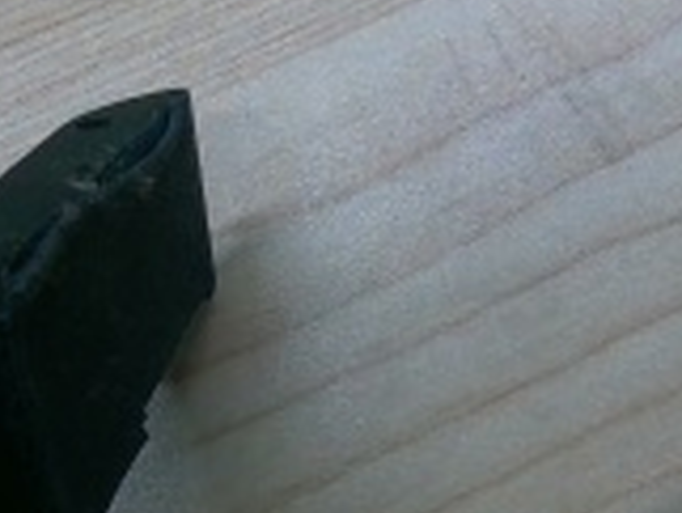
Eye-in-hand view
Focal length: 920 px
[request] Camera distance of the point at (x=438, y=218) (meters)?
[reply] Around 0.104 m.
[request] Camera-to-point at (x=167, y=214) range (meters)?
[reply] The point at (x=167, y=214) sits about 0.087 m away.
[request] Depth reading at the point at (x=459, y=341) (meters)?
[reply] The depth is 0.099 m.
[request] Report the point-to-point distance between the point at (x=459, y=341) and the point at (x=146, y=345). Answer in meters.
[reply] About 0.033 m, straight-line.
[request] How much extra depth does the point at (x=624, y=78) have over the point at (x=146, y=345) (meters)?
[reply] The gap is 0.022 m.
